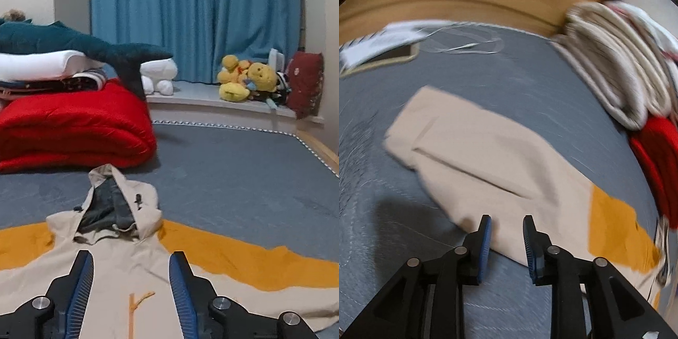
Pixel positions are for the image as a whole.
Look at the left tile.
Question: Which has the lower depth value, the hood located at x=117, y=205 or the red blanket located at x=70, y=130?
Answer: hood

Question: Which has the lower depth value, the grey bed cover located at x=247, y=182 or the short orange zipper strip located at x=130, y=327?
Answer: short orange zipper strip

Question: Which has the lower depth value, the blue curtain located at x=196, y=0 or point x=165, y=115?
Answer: point x=165, y=115

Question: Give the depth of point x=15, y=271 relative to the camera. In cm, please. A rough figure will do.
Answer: 36

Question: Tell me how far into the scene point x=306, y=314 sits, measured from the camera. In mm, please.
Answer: 313

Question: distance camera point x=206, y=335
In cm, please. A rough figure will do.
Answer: 7

